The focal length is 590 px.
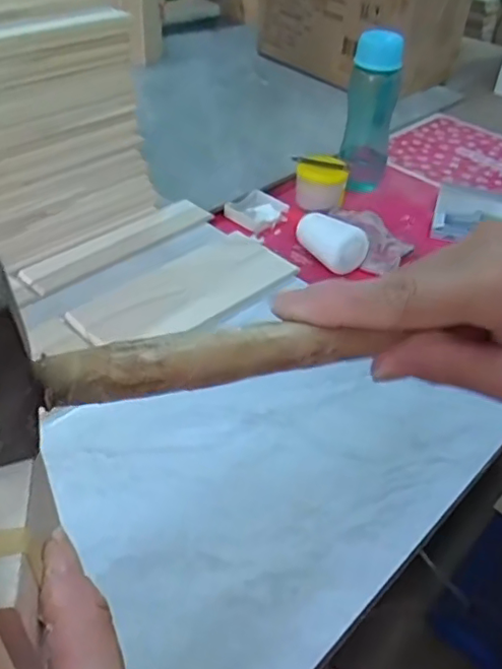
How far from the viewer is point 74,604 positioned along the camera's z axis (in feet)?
0.63

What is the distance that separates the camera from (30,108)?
2.170 ft

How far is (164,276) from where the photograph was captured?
72.6 cm

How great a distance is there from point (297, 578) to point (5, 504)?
33.0 centimetres

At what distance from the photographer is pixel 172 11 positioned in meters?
2.05

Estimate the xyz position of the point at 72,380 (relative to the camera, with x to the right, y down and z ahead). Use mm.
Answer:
(-55, 14, 185)

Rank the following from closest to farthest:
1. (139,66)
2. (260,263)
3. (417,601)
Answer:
1. (260,263)
2. (417,601)
3. (139,66)

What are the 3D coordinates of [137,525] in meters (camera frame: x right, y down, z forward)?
(-0.093, 0.156, 0.490)

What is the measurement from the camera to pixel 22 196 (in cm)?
69.2

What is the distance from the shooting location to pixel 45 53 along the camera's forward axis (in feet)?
2.08

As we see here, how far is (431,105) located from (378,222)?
20.92 inches

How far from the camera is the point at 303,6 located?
1269mm

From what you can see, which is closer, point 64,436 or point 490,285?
point 490,285

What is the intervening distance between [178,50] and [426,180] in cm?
72.7

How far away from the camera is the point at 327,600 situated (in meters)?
0.46

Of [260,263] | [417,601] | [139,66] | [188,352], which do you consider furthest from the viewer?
[139,66]

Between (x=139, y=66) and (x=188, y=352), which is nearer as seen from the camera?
(x=188, y=352)

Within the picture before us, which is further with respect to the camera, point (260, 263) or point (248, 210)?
point (248, 210)

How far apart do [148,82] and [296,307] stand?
115.1 centimetres

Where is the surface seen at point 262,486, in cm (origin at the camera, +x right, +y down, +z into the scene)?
(1.1, 13.6, 53.0)

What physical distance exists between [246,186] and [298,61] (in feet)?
1.78

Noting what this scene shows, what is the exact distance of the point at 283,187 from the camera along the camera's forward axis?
972 mm

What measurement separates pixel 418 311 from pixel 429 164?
0.94 m
